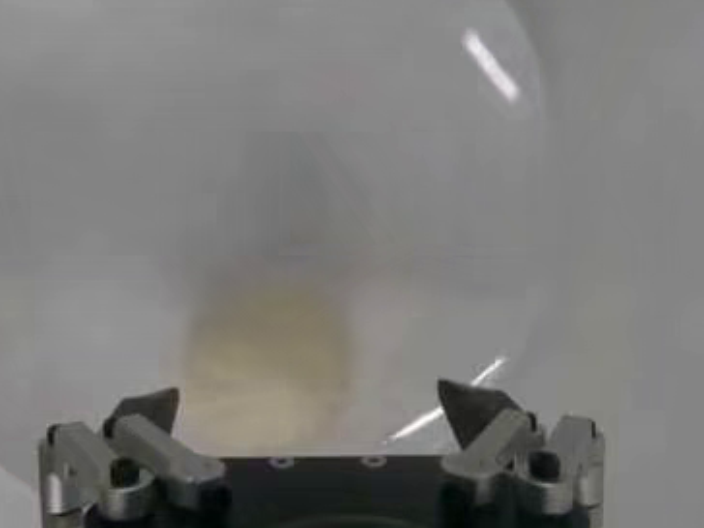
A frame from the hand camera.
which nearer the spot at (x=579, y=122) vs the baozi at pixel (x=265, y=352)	The baozi at pixel (x=265, y=352)
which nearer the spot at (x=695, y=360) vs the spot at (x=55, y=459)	The spot at (x=55, y=459)
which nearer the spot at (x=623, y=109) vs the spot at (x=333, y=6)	The spot at (x=333, y=6)
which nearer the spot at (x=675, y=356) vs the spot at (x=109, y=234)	The spot at (x=109, y=234)
